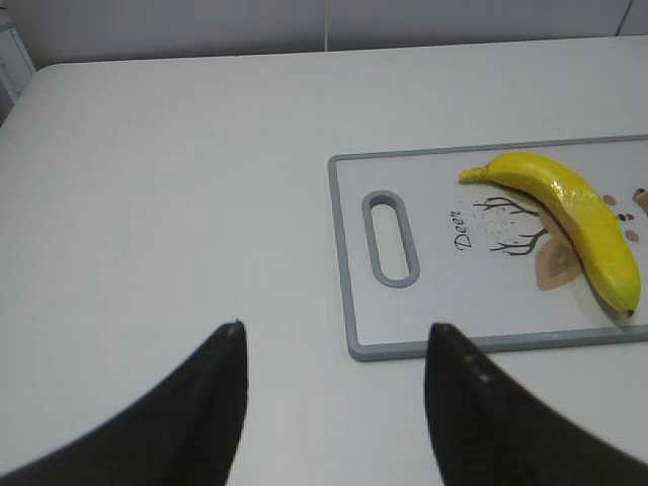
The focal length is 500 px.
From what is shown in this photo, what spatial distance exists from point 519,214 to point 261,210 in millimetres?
239

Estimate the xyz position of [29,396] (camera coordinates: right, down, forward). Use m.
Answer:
(-0.211, 0.120, 0.358)

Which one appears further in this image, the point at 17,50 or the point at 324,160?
the point at 17,50

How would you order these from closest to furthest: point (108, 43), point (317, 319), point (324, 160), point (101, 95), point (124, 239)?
point (317, 319) < point (124, 239) < point (324, 160) < point (101, 95) < point (108, 43)

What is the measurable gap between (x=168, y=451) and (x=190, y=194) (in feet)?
1.448

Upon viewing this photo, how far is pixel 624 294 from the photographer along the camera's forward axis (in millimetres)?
367

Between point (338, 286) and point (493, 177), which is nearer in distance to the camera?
point (338, 286)

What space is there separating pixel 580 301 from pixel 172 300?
327mm

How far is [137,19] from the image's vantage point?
637mm

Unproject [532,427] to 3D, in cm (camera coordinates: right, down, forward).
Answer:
(3.1, 3.0, 7.5)

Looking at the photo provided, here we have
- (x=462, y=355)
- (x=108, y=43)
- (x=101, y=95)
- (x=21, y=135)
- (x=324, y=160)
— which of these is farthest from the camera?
(x=108, y=43)

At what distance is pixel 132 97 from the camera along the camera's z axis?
0.606 meters

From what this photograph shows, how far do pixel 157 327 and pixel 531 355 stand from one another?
0.286 meters

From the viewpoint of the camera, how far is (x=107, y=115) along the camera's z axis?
0.582 m

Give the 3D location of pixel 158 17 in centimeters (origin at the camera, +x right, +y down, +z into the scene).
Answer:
(-21.3, -26.8, 63.7)

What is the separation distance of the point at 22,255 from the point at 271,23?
1.338ft

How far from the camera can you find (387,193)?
0.475 metres

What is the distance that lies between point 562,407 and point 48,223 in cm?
46.0

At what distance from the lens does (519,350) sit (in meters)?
0.374

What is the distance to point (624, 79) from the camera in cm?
59.9

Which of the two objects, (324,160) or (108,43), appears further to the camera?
(108,43)

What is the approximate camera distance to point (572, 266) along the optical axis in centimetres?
41.6

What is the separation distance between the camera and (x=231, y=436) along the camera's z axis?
0.105m
